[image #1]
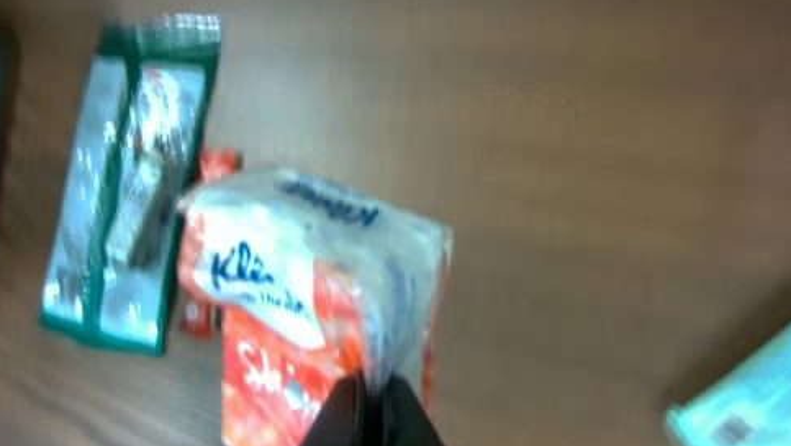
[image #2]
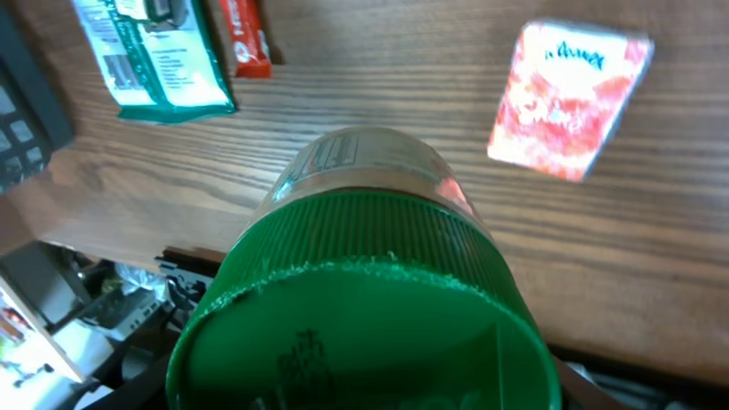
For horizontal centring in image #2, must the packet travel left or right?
left
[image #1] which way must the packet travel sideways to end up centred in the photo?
right
